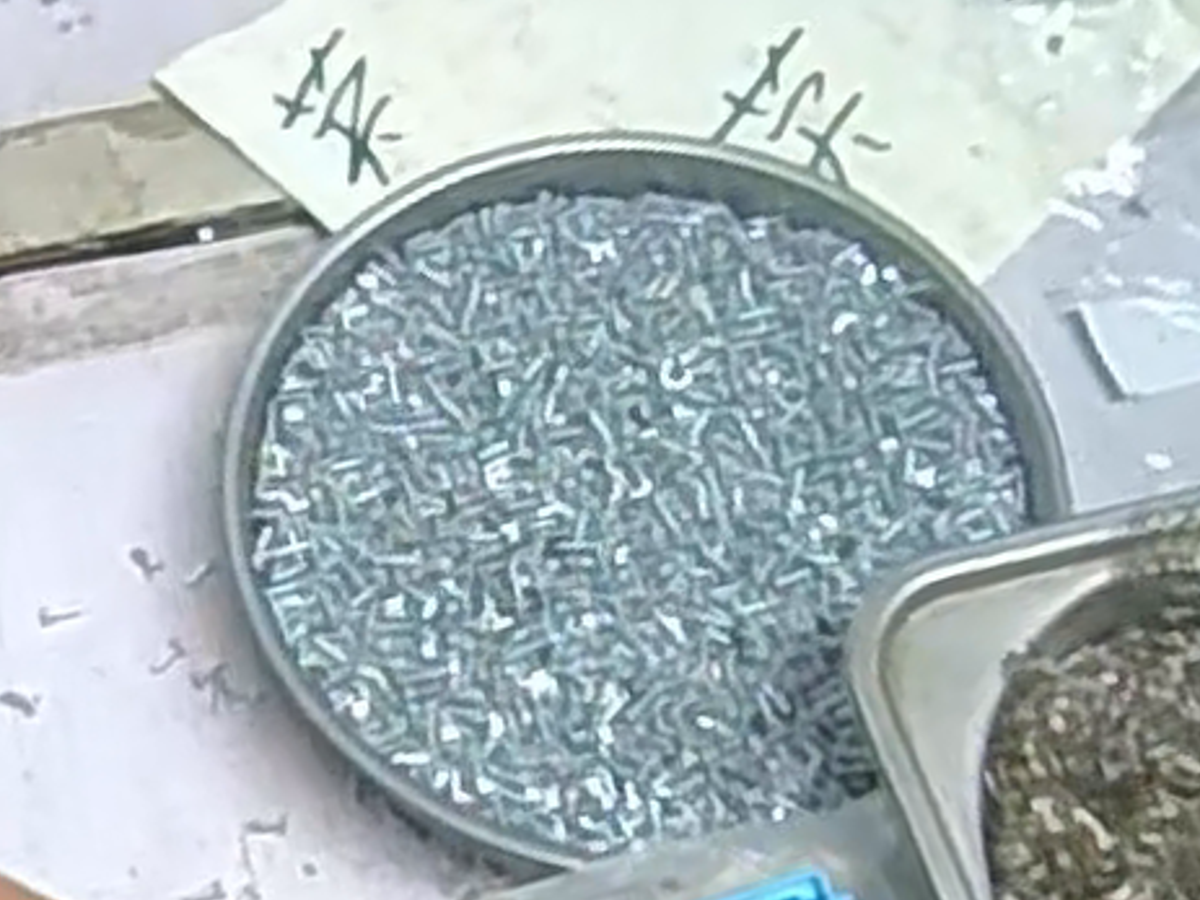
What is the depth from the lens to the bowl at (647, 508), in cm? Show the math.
Edge pixels: (223, 493), (1071, 498)
Real size parallel to the image plane ≈ 14.6 cm
Size in the image = √((1071 - 223)² + (498 - 493)²) = 848 px
Focal length ≈ 1960 px
Distance from the camera = focal length × real size / size in the image = 1960 × 14.6 / 848 = 33.7 cm
